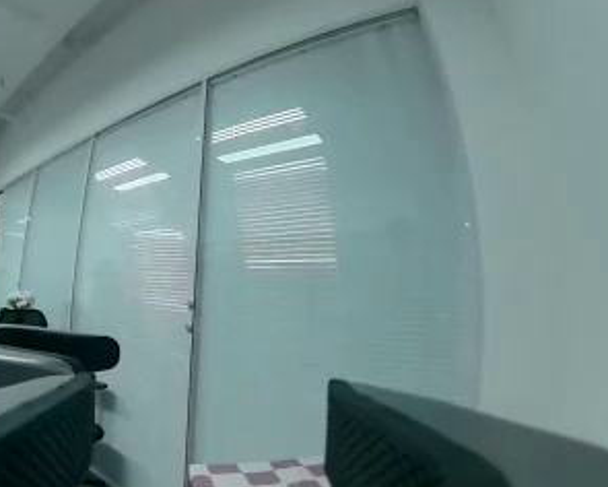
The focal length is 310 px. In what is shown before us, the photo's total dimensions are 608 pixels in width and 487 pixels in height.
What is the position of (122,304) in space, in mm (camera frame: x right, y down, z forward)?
(-949, 340, 1458)

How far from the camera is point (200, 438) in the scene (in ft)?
3.85

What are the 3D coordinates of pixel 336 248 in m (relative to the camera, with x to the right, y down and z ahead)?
(0.116, 0.018, 1.119)

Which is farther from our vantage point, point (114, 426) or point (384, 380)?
point (114, 426)

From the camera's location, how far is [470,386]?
89.6 centimetres

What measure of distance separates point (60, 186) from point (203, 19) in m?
1.65

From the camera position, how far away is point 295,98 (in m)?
1.28

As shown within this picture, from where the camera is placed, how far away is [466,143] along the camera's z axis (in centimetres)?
99.0

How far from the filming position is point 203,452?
3.791ft

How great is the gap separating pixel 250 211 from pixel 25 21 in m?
2.61

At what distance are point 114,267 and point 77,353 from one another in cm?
163.4

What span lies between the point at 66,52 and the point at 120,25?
78.0cm

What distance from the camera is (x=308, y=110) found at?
4.086 ft

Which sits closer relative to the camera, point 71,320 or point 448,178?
point 448,178

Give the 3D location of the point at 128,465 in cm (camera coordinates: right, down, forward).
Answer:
(-84.6, 121.0, 128.1)

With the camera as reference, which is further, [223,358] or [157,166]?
[157,166]

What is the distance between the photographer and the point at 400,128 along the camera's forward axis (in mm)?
1101

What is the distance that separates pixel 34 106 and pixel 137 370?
3325mm

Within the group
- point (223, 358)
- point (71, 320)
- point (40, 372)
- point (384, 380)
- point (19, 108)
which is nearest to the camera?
point (40, 372)

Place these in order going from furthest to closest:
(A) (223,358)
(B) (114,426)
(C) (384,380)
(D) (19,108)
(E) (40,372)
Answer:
(D) (19,108), (B) (114,426), (A) (223,358), (C) (384,380), (E) (40,372)

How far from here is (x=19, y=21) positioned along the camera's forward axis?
150.0cm

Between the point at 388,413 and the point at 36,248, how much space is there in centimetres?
290.0

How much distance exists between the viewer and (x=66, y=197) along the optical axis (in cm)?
185.9
